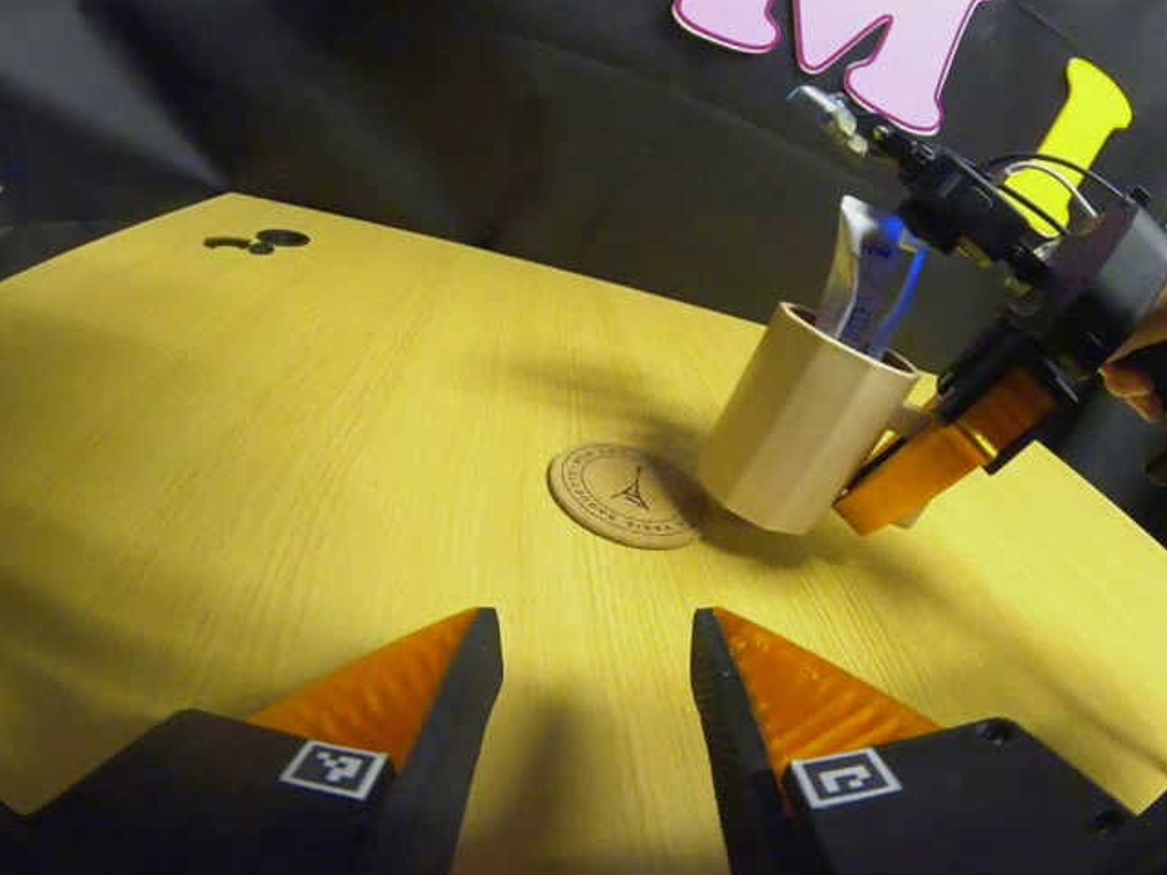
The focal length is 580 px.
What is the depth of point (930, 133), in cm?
57.5
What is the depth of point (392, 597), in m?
0.191
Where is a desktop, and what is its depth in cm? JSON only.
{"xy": [175, 456], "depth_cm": 20.2}
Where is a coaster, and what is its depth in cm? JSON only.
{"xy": [626, 498], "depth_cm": 30.5}
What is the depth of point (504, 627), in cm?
19.6
